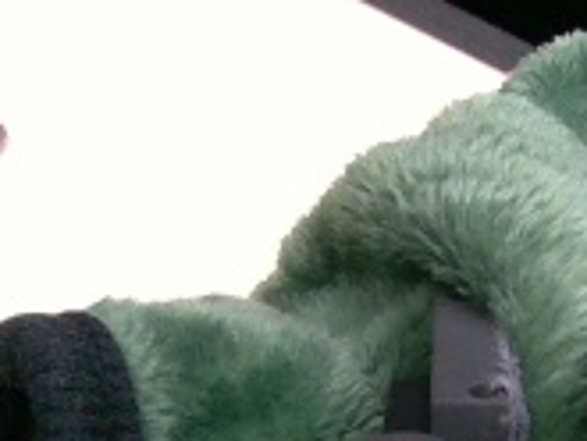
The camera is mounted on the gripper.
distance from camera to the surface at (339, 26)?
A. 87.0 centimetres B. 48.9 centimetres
B
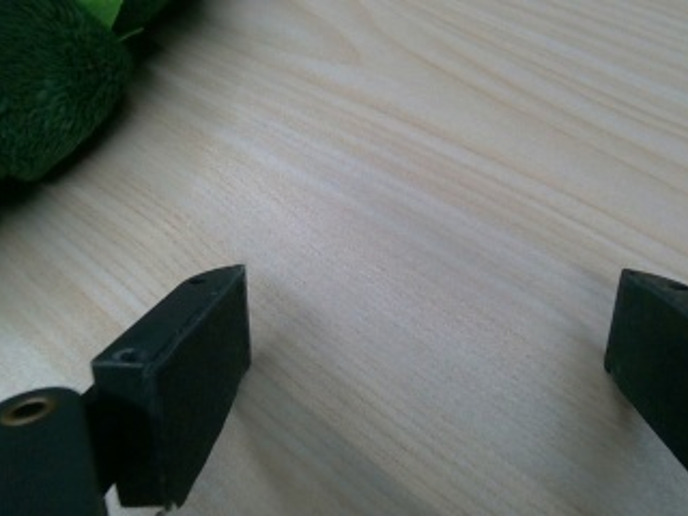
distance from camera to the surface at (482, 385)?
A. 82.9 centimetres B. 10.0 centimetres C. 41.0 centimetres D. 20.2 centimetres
B
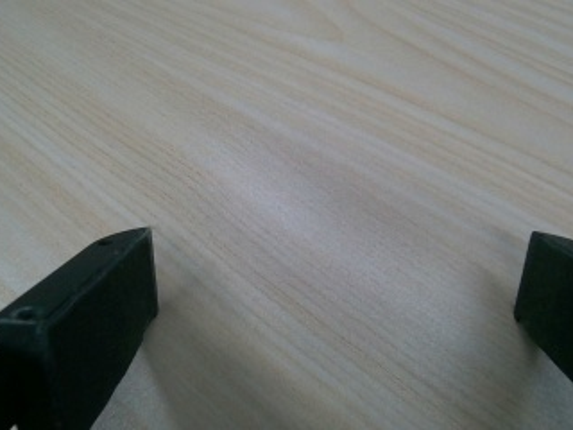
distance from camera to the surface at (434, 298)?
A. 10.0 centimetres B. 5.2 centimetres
A
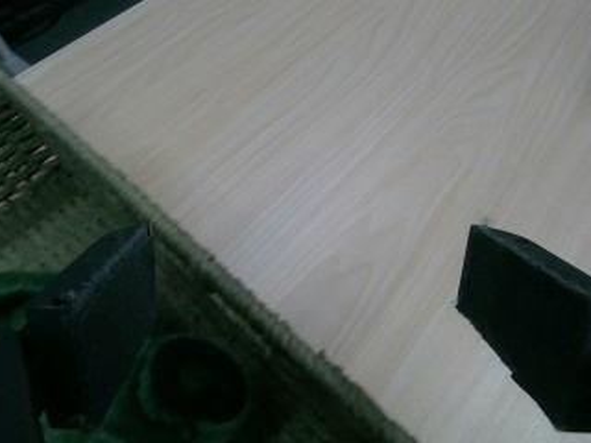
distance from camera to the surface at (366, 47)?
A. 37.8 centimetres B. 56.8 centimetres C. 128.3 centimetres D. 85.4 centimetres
A
